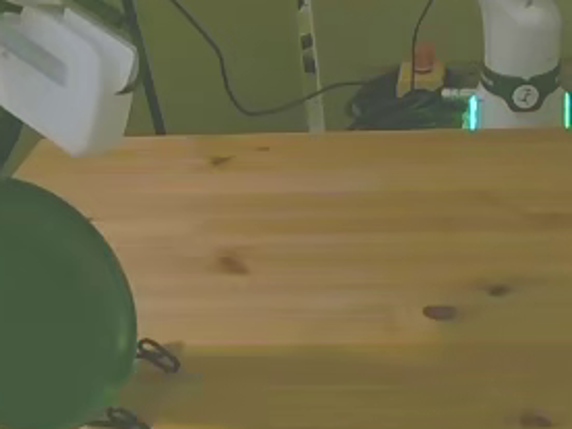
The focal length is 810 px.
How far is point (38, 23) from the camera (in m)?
0.489
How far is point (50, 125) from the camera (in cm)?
50.5
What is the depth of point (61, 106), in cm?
49.8
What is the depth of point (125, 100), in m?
0.512
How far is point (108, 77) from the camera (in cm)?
48.9
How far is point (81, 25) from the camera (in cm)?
48.8
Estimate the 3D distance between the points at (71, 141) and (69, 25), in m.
0.071
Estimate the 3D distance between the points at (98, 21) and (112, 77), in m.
0.035
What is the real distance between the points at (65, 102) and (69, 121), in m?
0.012
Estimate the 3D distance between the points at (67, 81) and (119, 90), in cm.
3.0
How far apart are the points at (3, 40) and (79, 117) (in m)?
0.071
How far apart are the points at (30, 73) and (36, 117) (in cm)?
2.7
